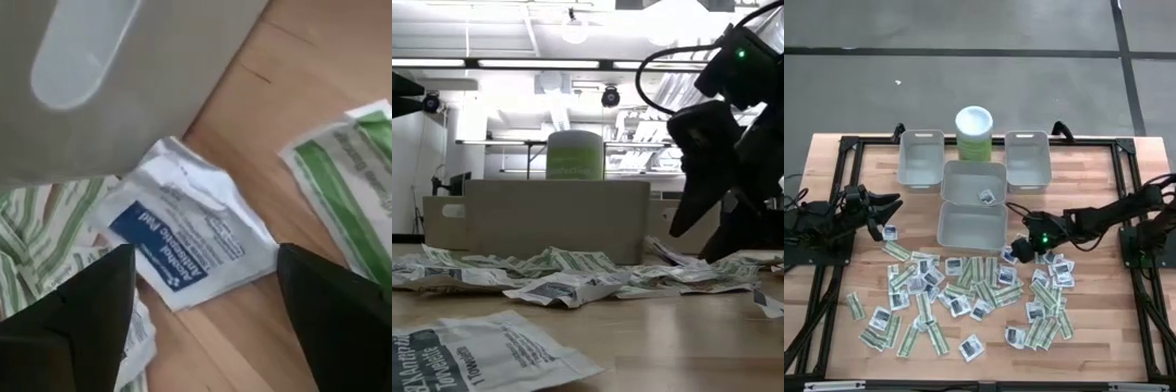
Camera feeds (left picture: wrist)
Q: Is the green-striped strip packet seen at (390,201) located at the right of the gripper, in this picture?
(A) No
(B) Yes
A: B
